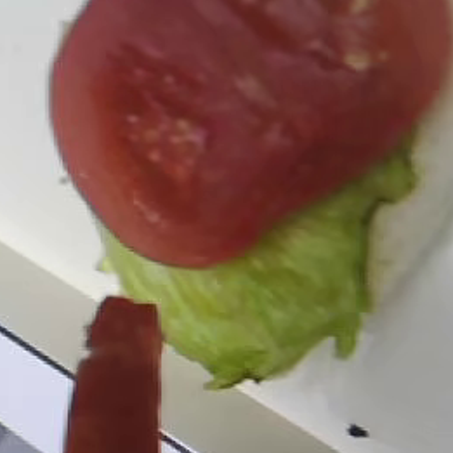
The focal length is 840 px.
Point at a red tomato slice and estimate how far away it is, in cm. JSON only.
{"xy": [231, 85], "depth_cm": 16.9}
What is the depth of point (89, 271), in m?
0.249
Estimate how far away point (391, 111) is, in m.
0.163
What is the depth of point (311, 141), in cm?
16.9
